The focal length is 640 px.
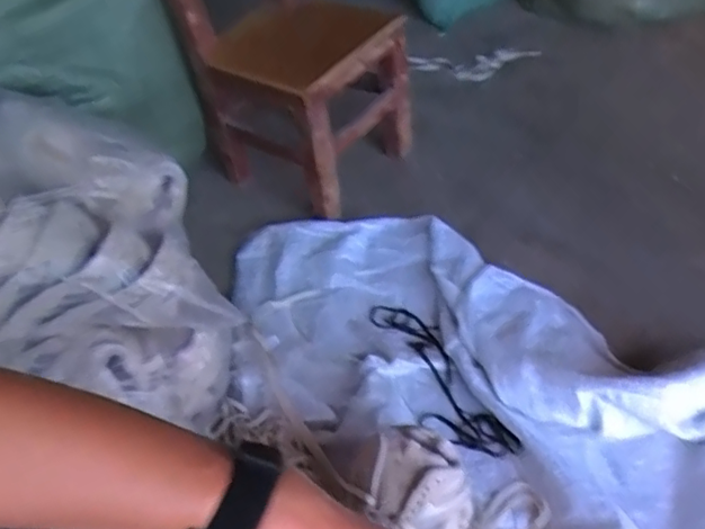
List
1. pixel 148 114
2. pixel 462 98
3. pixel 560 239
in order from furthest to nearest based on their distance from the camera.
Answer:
pixel 462 98 → pixel 560 239 → pixel 148 114

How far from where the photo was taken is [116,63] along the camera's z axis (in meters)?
0.980

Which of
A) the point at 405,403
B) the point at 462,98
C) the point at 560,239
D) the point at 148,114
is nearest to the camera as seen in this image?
the point at 405,403

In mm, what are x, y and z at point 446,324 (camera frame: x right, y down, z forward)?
(152, 97, 1038)

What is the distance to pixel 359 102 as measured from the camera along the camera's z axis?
113.2 cm

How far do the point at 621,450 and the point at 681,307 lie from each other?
31.9 cm

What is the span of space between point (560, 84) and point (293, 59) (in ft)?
2.345

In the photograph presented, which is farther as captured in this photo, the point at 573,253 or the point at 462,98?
the point at 462,98

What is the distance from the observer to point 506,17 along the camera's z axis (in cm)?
160.4

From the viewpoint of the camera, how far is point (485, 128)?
1.373 meters

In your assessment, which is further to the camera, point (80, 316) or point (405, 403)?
point (405, 403)

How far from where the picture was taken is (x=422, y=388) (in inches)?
38.70

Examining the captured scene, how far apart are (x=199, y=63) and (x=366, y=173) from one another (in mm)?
410

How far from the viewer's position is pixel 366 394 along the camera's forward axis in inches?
37.15

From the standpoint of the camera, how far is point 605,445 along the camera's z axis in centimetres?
89.7

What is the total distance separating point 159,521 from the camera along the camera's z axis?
0.289 meters

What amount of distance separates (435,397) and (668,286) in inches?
18.76

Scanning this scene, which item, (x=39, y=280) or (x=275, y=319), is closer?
(x=39, y=280)

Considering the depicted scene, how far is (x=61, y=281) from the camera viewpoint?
0.721 metres

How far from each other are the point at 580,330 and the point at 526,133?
0.521 m

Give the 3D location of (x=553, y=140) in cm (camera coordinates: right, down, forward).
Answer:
(42.6, -26.4, 136.4)

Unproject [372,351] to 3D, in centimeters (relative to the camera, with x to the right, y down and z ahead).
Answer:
(3.1, 13.9, 102.5)

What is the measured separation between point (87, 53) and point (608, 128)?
3.395 ft
